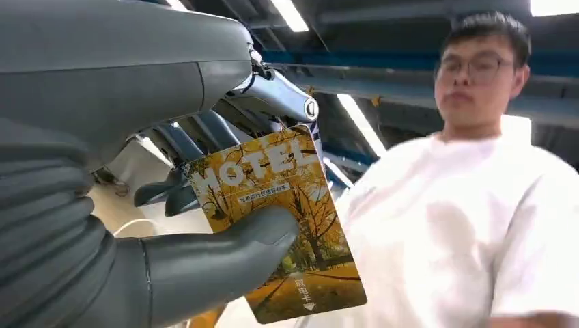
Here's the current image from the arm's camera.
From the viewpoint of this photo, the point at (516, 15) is 173.7 cm away.
